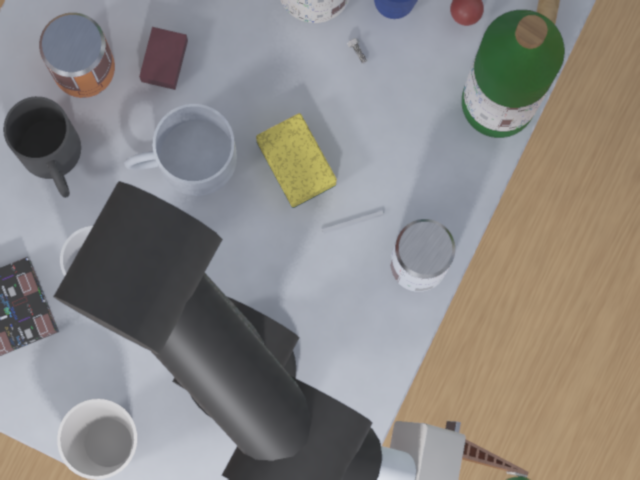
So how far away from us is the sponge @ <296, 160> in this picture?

Roughly 6.7 ft

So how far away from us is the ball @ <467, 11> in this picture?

Roughly 6.7 ft

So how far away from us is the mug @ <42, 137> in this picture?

Roughly 6.8 ft

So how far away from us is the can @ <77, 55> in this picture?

Roughly 6.5 ft

